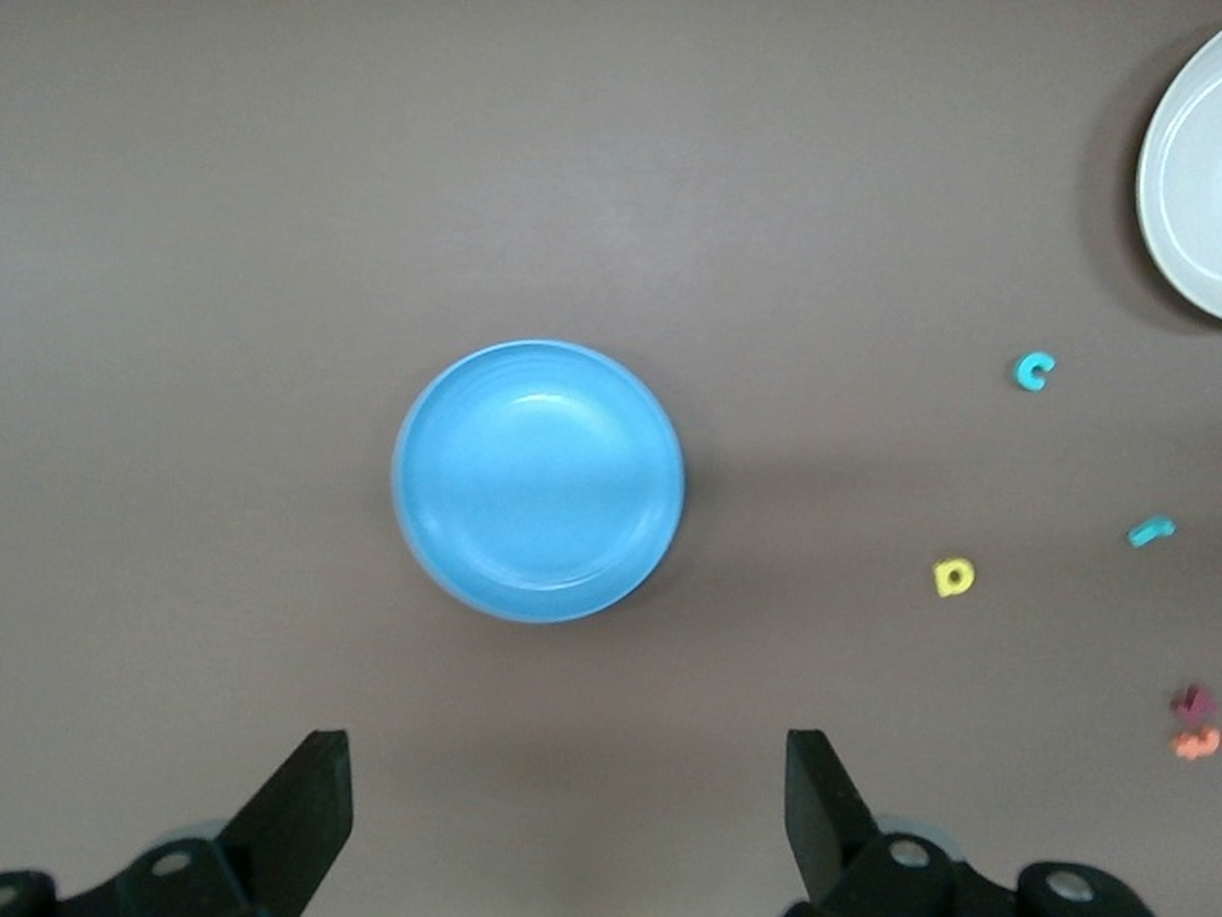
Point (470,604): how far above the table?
2.3 cm
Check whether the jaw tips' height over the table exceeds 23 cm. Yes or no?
Yes
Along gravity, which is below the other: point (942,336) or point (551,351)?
Point (942,336)
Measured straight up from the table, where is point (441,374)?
2.4 cm
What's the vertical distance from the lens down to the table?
52.1 cm
